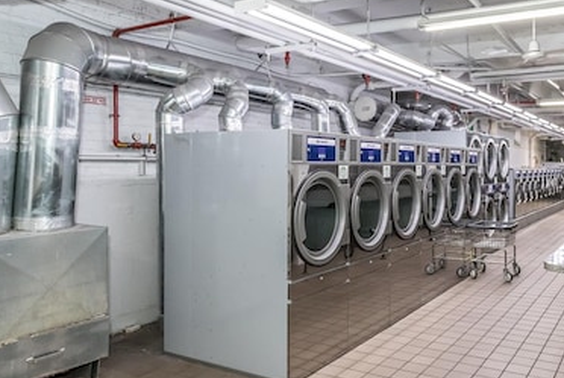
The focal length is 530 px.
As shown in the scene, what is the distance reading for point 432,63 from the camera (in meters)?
7.82

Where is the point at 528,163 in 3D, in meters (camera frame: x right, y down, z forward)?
(8.42, -0.88, 17.52)

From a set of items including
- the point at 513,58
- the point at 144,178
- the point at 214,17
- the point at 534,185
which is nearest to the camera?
the point at 214,17

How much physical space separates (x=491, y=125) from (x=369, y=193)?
9395 mm

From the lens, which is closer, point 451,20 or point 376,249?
point 451,20

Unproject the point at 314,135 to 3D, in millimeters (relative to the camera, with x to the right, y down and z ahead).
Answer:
(266, -427, 4213)

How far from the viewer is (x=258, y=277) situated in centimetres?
413

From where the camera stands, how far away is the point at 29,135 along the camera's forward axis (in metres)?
3.96

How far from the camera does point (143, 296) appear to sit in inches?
216

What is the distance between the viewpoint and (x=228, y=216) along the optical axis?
4302 millimetres

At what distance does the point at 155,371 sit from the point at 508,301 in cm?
402

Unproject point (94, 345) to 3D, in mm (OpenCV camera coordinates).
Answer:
(-1379, 1152, 4139)

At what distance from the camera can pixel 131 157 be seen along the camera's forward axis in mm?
5479

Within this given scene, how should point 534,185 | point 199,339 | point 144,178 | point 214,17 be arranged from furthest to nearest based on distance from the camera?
1. point 534,185
2. point 144,178
3. point 199,339
4. point 214,17

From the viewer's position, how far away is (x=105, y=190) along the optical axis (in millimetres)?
5088

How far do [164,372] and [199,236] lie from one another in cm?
109

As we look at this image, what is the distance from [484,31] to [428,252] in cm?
274

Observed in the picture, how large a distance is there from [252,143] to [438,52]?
4.25 m

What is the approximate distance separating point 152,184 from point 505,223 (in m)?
4.73

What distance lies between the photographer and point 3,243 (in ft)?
11.9

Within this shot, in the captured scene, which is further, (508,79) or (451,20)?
(508,79)

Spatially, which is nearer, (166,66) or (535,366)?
(535,366)

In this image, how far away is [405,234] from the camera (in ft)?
18.6
